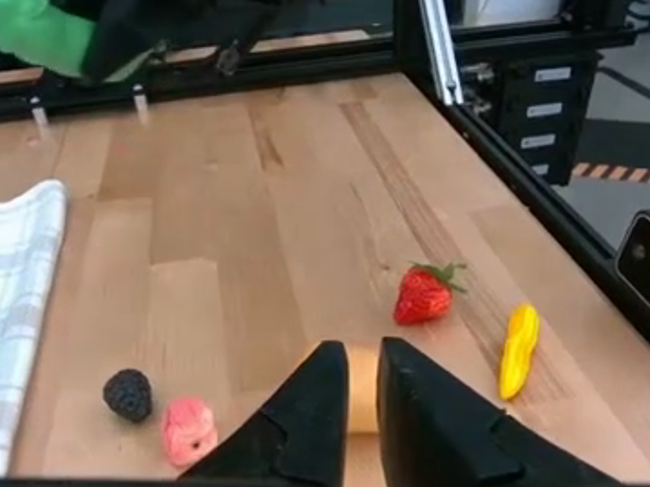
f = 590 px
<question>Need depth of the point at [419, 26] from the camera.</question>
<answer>Approx. 656 millimetres.</answer>
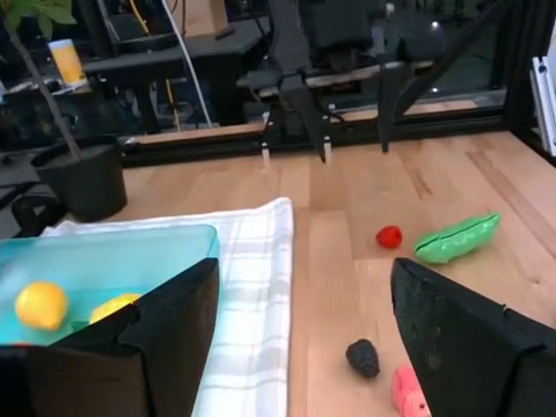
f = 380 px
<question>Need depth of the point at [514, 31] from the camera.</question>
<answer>Approx. 552 millimetres.</answer>
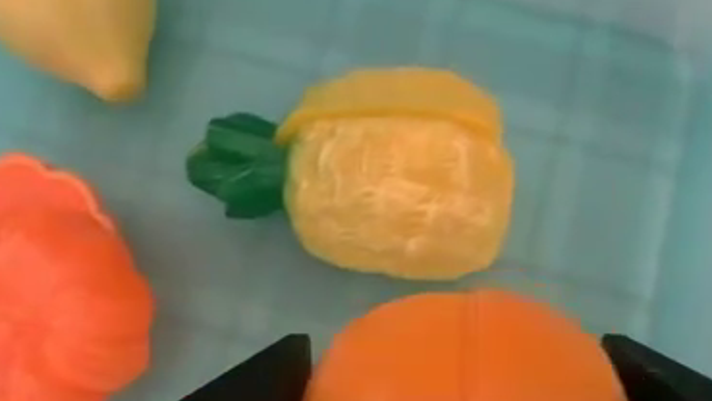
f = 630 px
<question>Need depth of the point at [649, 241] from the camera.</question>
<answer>Approx. 165 millimetres.</answer>
